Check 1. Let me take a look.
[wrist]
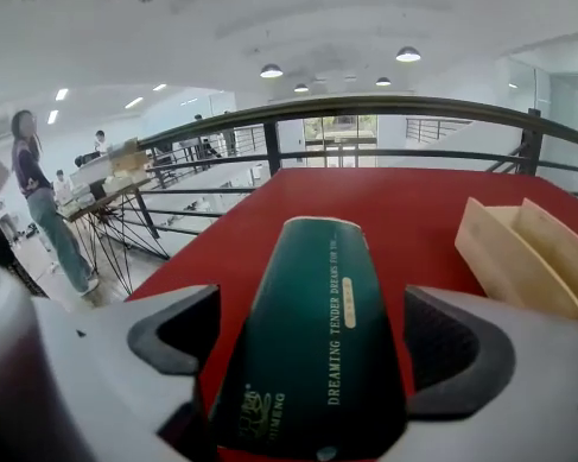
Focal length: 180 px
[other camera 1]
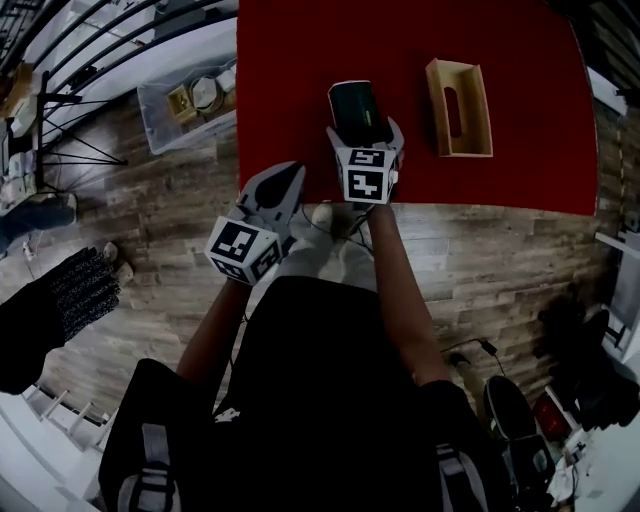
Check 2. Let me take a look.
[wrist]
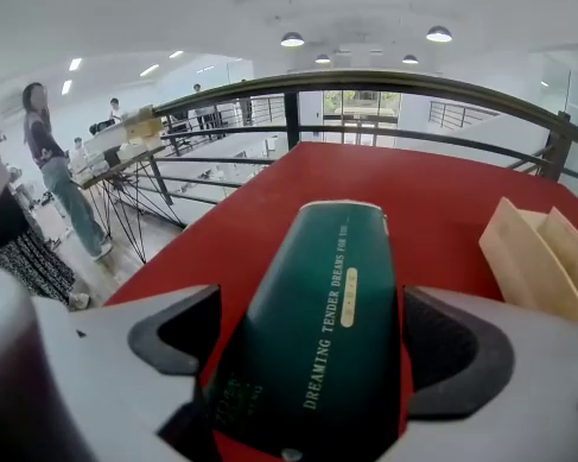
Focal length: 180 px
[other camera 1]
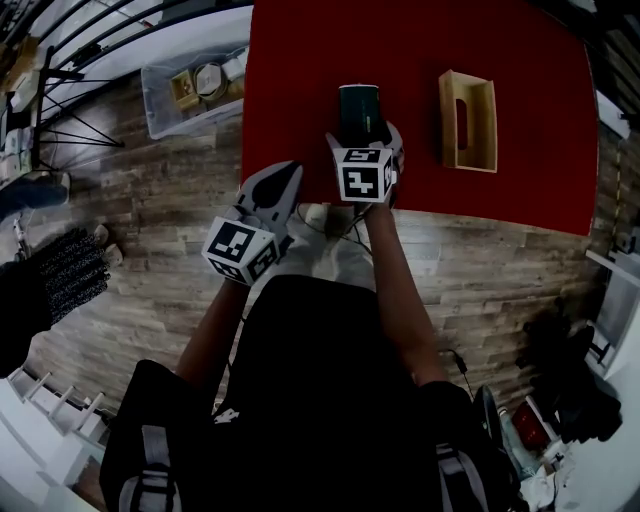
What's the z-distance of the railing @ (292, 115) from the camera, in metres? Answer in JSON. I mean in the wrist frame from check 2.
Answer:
{"value_m": 0.700}
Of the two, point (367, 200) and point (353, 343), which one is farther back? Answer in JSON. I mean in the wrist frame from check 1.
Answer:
{"value": "point (367, 200)"}
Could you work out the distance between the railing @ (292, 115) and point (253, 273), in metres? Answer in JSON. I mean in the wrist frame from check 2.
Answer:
{"value_m": 0.749}
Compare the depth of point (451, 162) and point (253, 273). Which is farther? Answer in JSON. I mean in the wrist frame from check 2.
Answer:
{"value": "point (451, 162)"}
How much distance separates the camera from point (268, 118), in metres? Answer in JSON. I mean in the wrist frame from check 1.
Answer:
{"value_m": 0.702}
